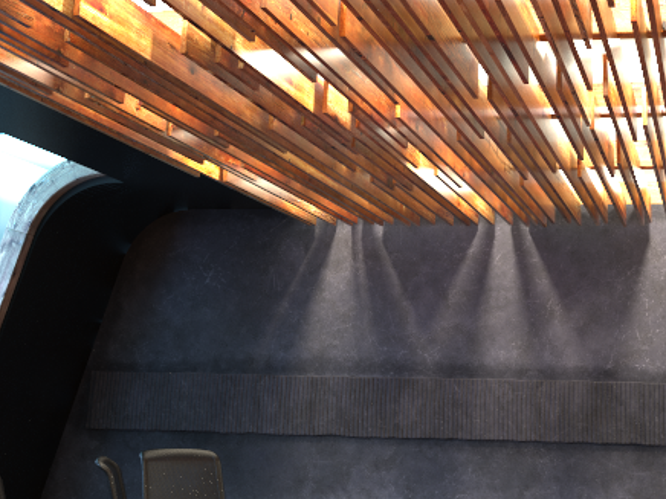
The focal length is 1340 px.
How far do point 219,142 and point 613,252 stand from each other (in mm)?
4069

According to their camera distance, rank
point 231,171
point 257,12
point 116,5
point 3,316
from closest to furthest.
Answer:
point 257,12
point 116,5
point 231,171
point 3,316

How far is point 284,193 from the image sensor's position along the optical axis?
9844mm

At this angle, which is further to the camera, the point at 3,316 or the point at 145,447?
the point at 145,447

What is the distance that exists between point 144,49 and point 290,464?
19.1 ft

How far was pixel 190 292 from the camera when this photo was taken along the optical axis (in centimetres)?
1150

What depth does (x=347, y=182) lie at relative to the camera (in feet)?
29.9

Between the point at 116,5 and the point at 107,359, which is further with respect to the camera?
the point at 107,359

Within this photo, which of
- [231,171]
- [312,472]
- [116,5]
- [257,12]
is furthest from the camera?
[312,472]

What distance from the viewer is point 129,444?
1147 centimetres

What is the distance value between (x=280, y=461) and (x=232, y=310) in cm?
125

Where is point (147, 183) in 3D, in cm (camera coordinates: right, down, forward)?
(-137, -49, 1012)

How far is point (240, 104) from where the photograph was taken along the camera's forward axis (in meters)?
7.05

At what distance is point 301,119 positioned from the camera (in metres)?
7.21

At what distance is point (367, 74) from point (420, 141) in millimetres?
1561

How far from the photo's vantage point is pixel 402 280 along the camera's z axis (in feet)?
36.2

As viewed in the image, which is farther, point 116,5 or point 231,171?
point 231,171

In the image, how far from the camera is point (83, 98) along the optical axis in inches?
270

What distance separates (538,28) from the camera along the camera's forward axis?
5.86 meters

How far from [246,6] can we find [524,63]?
147 centimetres

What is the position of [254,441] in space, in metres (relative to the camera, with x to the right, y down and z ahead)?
(-0.61, 1.48, 11.19)

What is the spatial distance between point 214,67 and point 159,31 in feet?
0.98

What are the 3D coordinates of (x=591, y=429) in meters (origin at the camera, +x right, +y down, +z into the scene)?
(1.96, 1.34, 10.46)
